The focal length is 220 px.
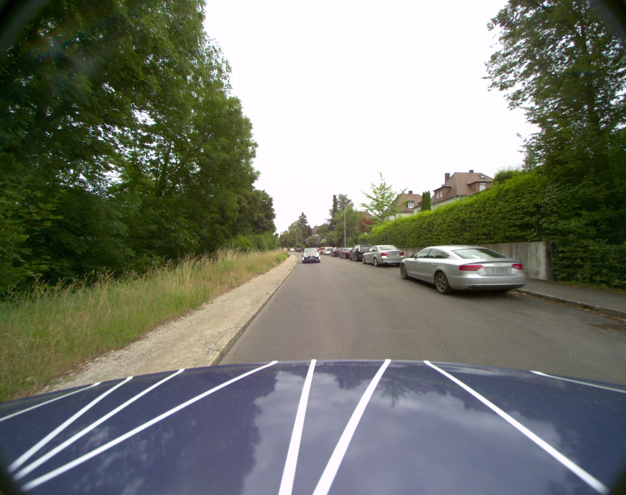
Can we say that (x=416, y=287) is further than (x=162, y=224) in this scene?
No

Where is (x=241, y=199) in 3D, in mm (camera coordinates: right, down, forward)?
(-7512, -5178, 22685)

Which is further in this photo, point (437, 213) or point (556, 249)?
point (437, 213)

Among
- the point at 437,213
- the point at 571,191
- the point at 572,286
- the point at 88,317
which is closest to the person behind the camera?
the point at 88,317

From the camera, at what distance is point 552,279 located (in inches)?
273

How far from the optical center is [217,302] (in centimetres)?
635

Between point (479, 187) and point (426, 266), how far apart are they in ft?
115

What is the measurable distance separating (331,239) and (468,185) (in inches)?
1080

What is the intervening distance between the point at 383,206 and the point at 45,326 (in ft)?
119

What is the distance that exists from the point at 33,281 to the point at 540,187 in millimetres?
14330

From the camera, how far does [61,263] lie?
765 centimetres

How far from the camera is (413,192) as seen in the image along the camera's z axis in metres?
51.7

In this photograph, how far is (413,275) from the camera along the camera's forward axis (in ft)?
26.7

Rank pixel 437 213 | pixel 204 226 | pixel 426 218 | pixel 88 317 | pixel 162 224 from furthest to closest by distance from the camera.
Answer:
pixel 204 226 > pixel 426 218 > pixel 437 213 > pixel 162 224 > pixel 88 317

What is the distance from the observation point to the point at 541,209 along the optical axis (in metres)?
7.11

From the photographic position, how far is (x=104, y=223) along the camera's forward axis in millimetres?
6931

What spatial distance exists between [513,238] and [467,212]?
2.96 metres

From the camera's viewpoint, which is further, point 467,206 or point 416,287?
point 467,206

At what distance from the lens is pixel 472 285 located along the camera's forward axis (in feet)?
17.5

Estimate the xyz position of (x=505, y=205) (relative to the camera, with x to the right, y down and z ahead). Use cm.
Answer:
(749, -174, 862)

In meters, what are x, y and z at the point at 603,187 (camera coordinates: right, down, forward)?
(8.12, -1.76, 6.17)

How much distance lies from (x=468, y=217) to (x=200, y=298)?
11.9 m

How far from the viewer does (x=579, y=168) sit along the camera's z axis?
6319mm
